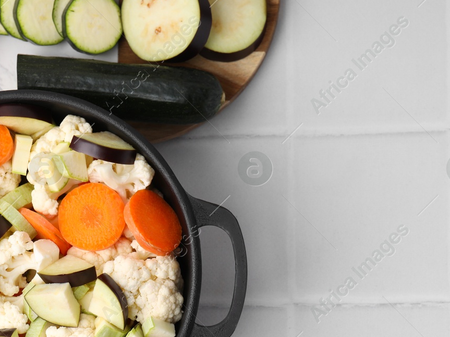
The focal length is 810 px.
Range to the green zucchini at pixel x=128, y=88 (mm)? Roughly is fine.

roughly 600mm

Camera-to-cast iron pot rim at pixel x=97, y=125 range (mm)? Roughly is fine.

roughly 594mm

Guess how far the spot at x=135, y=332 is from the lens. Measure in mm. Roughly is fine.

roughly 563mm

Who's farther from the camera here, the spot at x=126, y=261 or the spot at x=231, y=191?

the spot at x=231, y=191

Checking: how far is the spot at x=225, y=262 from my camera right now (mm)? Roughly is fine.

roughly 649mm

